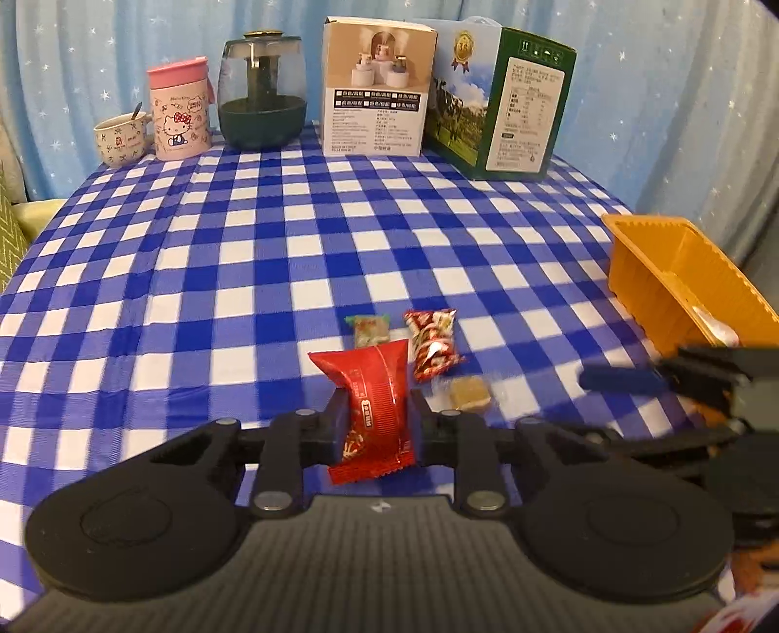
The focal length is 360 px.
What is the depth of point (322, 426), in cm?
10.1
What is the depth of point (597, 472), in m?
0.061
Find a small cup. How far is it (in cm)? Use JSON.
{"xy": [119, 138], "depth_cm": 37.5}
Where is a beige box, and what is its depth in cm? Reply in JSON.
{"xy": [378, 88], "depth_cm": 39.8}
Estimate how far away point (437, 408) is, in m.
0.205
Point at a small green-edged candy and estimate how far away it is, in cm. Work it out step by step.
Pixel: (370, 330)
Edges: (352, 332), (389, 327)
Apparent size = √((389 − 352)² + (332 − 327)²) = 37 px
Actual size ≈ 2.4 cm
Distance = focal length × actual size / apparent size = 360 × 2.4 / 37 = 23.4 cm
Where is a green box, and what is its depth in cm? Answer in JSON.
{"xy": [507, 102], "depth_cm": 36.4}
